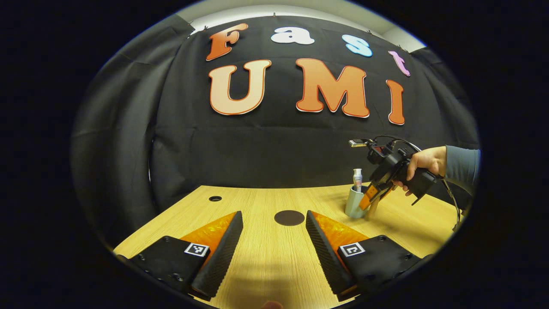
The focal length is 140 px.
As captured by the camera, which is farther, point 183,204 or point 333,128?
point 333,128

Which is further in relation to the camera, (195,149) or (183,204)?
(195,149)

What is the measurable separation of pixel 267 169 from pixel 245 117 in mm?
289

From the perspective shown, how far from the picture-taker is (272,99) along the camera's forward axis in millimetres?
555

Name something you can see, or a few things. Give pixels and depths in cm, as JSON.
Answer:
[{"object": "coaster", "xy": [289, 217], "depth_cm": 39.8}, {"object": "cup", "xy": [355, 204], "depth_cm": 35.9}]

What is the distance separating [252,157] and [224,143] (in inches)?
6.06

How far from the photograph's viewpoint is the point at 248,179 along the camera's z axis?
64.3 centimetres

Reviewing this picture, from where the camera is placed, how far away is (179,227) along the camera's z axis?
0.284m

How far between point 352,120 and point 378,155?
40.3 cm

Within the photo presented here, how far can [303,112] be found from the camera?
57.1 cm

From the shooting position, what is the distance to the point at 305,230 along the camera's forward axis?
1.079 ft

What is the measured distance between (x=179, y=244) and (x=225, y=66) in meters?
0.776

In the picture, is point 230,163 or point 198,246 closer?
point 198,246

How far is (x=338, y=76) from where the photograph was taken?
512mm

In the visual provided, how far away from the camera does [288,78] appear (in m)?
0.529

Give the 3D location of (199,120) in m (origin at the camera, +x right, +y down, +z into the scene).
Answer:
(-0.369, -0.217, 0.580)

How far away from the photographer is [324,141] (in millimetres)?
602

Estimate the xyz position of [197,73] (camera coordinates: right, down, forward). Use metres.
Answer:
(-0.424, -0.534, 0.518)
